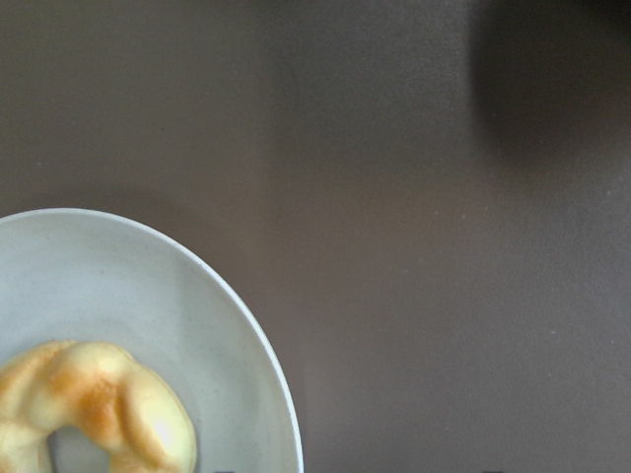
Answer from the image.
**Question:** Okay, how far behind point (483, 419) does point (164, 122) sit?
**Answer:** 2.7 cm

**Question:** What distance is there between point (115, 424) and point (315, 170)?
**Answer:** 12.6 cm

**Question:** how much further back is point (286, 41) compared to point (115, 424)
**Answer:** 2.7 cm

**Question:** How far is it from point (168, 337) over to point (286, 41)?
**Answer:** 13.9 cm

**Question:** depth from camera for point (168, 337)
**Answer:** 19.7 cm

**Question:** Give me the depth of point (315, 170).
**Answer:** 19.4 cm

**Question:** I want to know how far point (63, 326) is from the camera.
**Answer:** 20.6 cm

